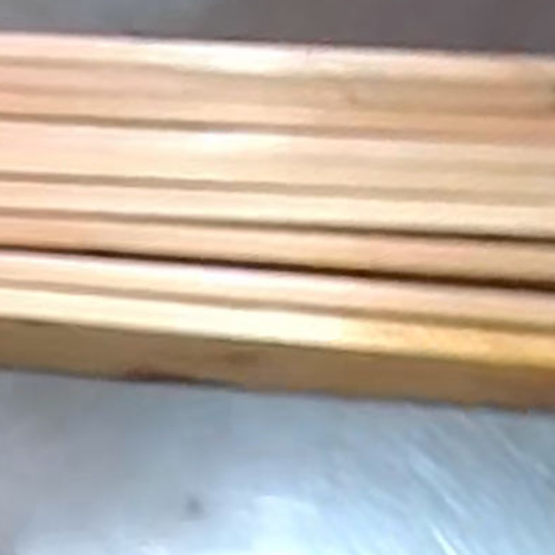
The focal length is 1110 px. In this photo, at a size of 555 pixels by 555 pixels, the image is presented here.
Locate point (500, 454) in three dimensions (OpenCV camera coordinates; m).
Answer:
(0.102, 0.083, 0.530)

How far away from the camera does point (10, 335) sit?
0.481 meters

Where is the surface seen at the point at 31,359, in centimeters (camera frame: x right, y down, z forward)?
(-11.5, 3.8, 51.0)

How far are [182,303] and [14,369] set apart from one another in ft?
0.318

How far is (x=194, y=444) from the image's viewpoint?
0.515m

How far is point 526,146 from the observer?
0.540 metres

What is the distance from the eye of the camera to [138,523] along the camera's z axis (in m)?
0.493

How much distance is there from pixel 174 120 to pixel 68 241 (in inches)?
3.14

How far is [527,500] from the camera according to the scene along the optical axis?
523 millimetres

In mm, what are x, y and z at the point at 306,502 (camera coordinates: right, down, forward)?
(13, 103, 508)

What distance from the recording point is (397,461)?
522mm

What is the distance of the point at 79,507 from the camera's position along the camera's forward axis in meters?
0.492

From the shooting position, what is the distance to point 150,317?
1.555 ft

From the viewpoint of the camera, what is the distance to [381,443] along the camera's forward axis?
0.524m

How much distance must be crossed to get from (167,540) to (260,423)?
0.071m

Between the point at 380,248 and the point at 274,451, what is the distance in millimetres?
104

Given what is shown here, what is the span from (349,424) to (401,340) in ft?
0.190

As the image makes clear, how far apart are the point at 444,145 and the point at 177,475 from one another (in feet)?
0.644
